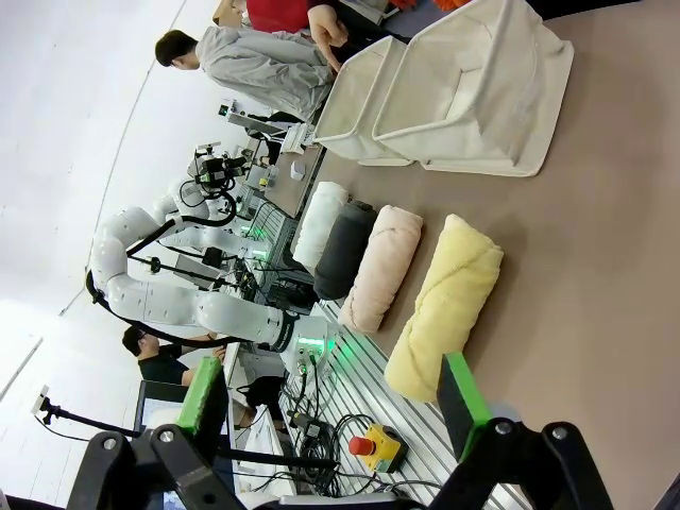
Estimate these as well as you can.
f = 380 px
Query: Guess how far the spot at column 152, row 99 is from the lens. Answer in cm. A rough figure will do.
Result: 394 cm
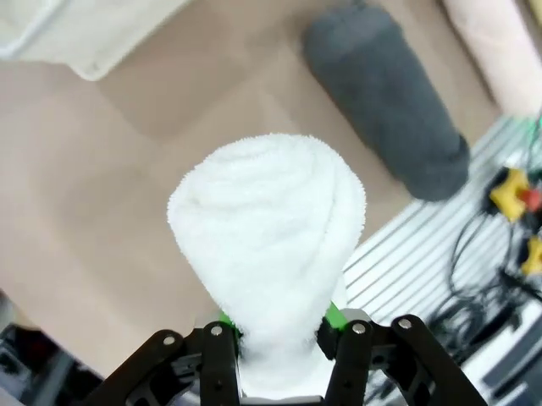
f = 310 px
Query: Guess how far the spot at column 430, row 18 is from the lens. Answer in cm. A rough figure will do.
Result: 26 cm
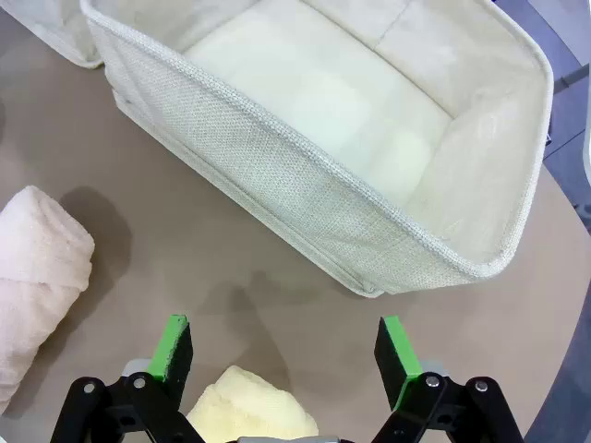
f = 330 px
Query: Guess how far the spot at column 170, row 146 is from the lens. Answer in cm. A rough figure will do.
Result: 24 cm
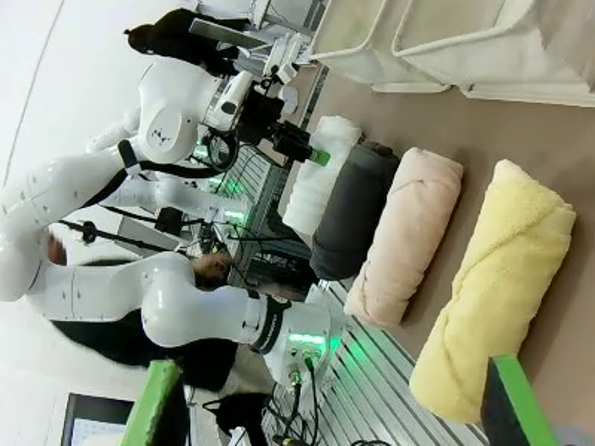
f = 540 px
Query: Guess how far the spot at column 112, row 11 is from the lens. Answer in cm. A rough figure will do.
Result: 423 cm
